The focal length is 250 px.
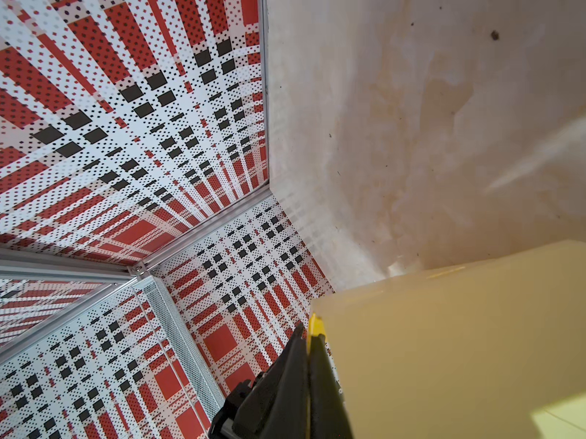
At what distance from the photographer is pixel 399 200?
22.8 cm

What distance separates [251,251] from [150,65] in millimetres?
537

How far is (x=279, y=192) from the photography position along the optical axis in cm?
65.9

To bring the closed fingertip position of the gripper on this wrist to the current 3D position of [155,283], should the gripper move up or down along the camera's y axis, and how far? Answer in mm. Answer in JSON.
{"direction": "down", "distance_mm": 113}

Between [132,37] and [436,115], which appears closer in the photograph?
[436,115]

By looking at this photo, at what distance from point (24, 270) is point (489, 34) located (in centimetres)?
59.5

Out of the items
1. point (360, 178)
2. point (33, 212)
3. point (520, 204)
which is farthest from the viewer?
point (33, 212)

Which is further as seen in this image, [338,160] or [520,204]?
[338,160]

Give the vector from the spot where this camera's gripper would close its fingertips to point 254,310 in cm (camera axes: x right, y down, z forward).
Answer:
(-11.4, 20.0, 63.5)

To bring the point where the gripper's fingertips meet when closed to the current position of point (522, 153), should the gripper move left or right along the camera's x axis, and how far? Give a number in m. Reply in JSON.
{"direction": "right", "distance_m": 0.114}

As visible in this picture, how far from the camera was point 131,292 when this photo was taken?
717 mm

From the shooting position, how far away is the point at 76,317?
0.69 metres

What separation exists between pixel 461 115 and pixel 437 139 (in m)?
0.02

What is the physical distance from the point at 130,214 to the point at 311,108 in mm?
435

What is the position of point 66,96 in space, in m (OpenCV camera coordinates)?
(-0.246, -0.126, 0.277)

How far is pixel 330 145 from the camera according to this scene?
28.8cm

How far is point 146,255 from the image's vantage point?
70.8 centimetres

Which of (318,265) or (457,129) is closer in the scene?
(457,129)

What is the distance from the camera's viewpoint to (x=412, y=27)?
135 mm

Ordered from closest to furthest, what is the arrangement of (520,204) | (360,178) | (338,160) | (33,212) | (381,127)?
(520,204)
(381,127)
(360,178)
(338,160)
(33,212)

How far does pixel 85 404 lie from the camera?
25.70 inches

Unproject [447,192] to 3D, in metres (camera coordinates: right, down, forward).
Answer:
(0.112, -0.019, 0.174)

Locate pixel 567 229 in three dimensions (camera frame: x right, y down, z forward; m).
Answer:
(0.140, 0.005, 0.119)

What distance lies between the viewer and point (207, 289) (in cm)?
73.6

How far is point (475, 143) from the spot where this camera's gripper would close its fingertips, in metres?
0.14

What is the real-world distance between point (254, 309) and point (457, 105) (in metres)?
0.70

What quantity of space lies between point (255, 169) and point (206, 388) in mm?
545
